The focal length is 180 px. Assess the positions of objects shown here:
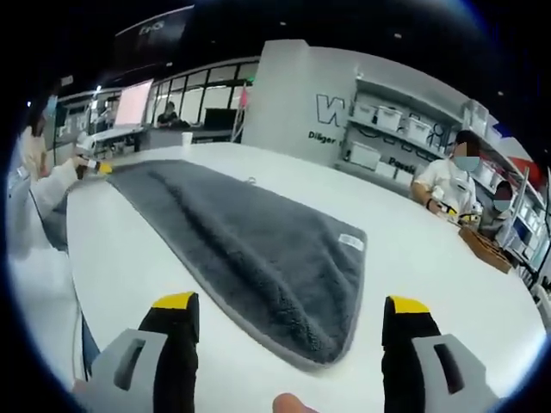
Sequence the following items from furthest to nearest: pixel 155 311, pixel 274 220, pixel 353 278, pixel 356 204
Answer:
1. pixel 356 204
2. pixel 274 220
3. pixel 353 278
4. pixel 155 311

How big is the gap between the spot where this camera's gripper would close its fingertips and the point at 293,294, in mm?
82

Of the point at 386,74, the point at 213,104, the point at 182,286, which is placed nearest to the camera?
the point at 182,286

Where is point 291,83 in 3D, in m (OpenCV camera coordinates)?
(0.104, -2.093, 2.373)

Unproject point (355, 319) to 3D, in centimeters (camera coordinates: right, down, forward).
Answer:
(8.6, 12.7, 18.2)

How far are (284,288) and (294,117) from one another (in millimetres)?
2907

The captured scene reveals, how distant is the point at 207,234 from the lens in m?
0.266

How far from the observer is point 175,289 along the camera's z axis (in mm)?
170

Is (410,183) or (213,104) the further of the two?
(213,104)

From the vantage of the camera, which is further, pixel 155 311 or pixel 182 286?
pixel 182 286

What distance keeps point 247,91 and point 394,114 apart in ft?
7.587

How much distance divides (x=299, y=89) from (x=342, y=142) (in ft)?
3.644

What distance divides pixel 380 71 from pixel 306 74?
3.858ft

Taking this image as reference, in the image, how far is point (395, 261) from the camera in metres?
0.311

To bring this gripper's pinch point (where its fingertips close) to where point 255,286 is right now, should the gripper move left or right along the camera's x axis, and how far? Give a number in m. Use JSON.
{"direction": "left", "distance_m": 0.046}

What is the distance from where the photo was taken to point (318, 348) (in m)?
0.141

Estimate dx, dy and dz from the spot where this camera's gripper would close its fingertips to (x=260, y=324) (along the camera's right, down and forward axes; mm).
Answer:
(-36, 55, 30)

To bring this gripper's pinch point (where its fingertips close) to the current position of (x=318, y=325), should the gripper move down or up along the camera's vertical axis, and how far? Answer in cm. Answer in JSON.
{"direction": "down", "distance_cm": 6.3}

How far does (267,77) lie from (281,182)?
284.1 centimetres

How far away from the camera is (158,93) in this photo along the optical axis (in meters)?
4.208

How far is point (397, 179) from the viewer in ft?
6.569

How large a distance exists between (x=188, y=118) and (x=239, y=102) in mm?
2655

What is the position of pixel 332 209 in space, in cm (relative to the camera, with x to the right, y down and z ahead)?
(13.0, -1.3, 48.3)

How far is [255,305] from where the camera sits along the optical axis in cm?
17.6

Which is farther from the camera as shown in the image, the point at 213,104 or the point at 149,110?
the point at 149,110

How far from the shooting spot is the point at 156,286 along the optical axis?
0.162m

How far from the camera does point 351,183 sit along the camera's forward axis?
2.773 ft
